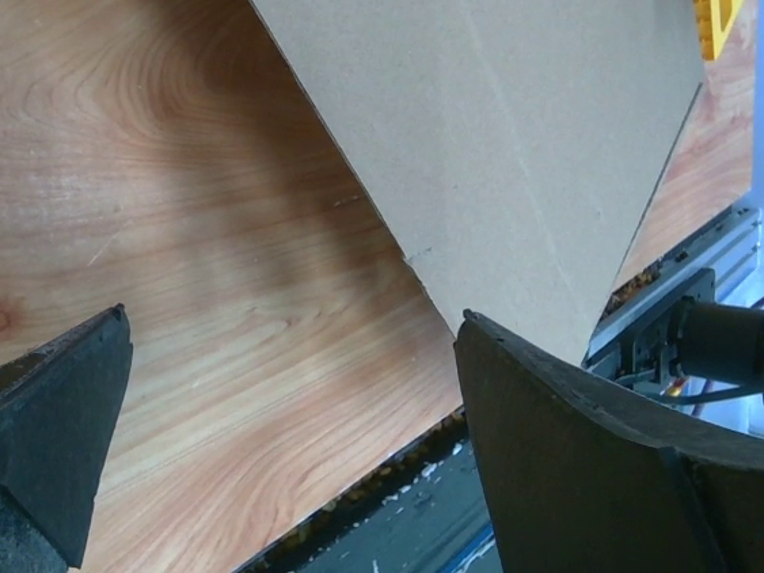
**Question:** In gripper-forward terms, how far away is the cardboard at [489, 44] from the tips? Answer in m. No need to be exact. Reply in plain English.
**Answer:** Looks like 0.08 m.

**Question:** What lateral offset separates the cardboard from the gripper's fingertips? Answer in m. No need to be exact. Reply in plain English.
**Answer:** 0.06 m to the right or so.

